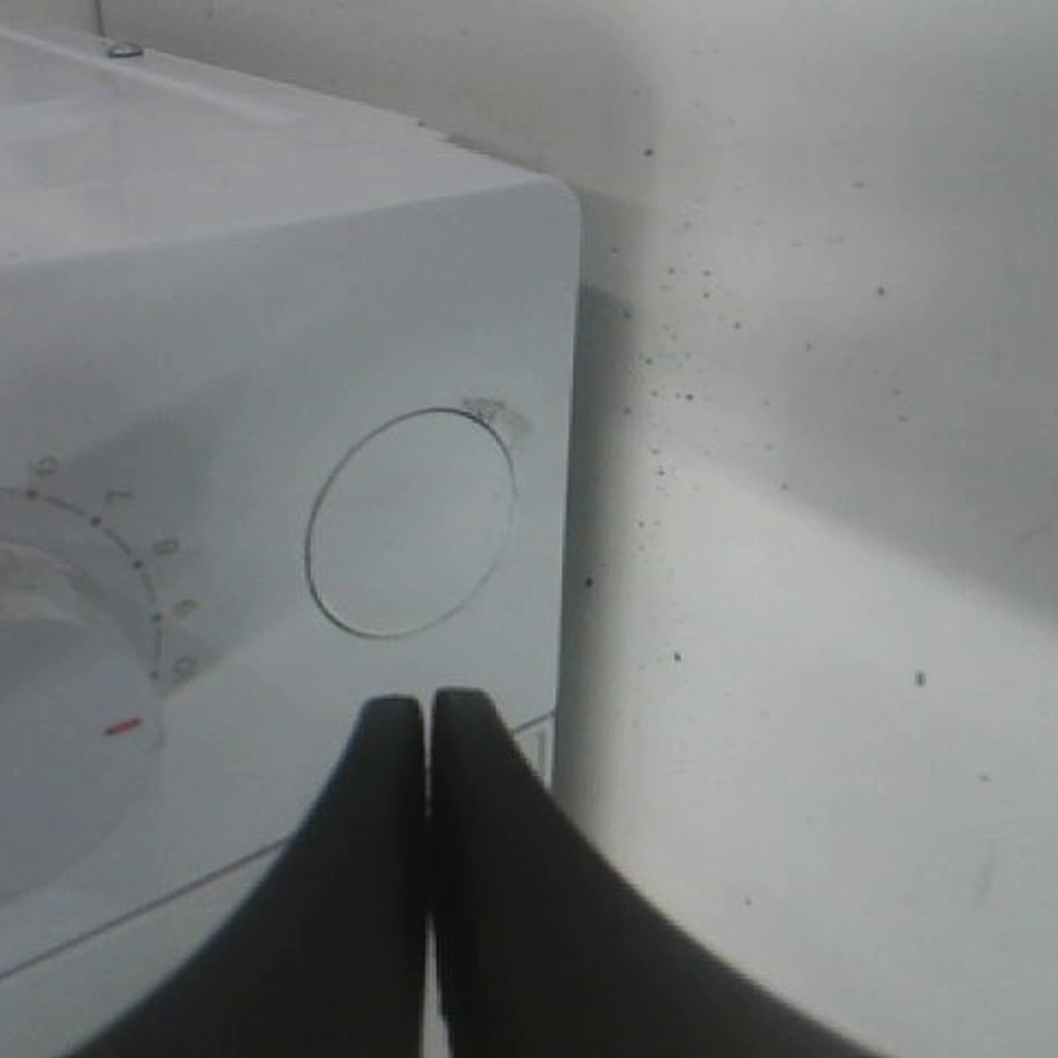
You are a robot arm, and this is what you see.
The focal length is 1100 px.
width (the round button near x=411, y=523): 1.3 inches
